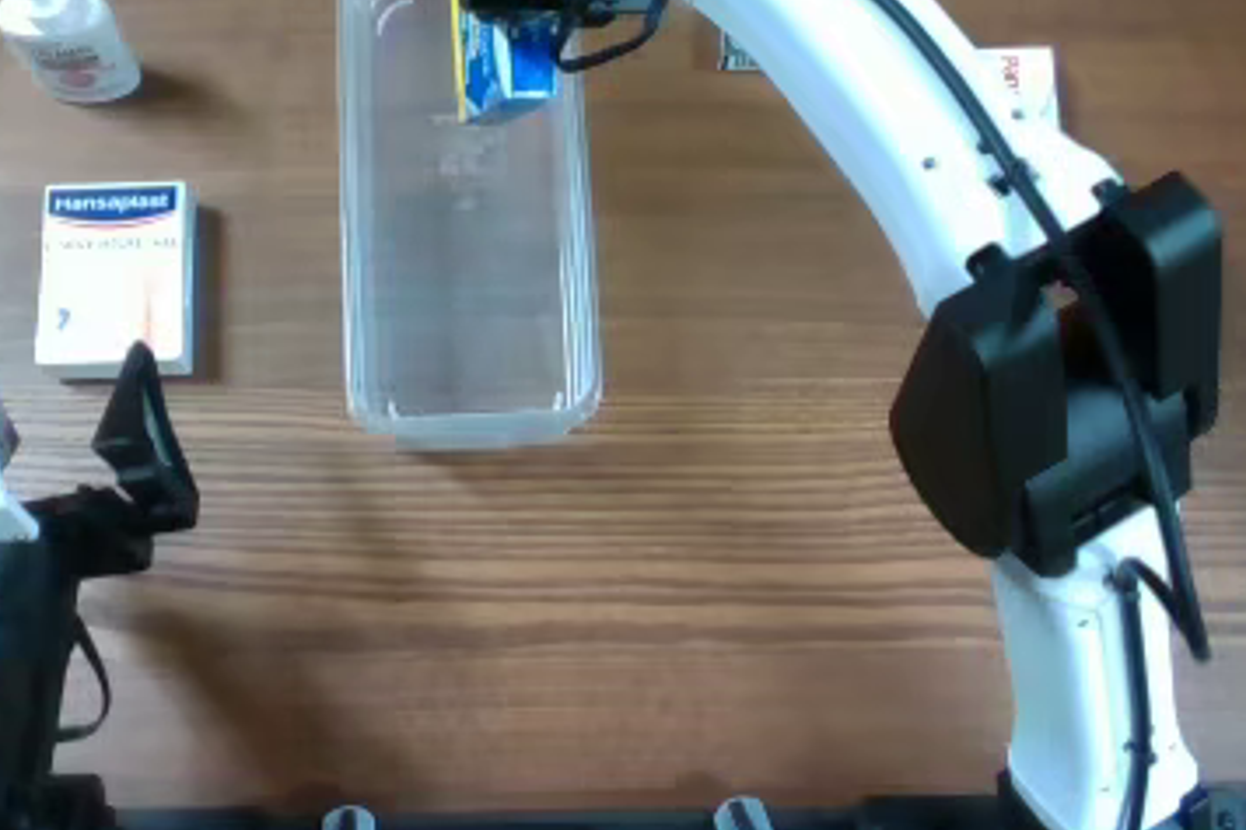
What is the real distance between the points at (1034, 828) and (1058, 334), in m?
0.313
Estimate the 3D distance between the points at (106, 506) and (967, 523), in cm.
36.1
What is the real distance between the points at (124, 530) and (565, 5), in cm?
31.3
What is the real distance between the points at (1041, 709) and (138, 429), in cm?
39.3
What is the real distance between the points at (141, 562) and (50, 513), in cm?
5.7
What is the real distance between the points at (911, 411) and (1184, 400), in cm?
8.9
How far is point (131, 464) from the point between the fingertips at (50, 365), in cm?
9.5
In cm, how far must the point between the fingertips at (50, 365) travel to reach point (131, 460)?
9.7
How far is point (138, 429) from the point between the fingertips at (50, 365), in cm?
9.8
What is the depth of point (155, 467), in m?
0.705
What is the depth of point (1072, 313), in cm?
55.5
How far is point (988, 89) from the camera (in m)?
0.519
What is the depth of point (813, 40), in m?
0.536
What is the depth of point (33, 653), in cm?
66.5
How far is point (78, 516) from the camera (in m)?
0.684
